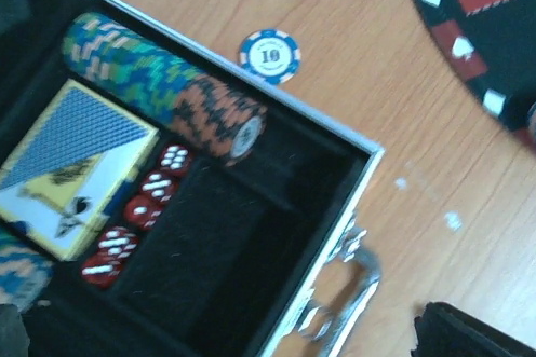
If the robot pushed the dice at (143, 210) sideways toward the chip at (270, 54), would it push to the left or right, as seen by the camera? right
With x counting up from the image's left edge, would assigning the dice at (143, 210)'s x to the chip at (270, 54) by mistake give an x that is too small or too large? too small
